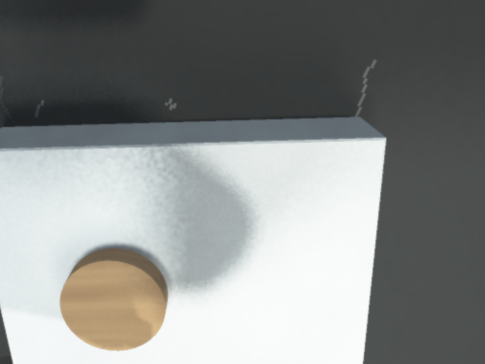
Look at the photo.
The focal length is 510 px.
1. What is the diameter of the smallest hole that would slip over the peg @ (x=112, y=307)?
2.7 cm
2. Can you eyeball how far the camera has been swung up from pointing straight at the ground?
19 degrees
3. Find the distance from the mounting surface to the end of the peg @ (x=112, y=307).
0.7 cm
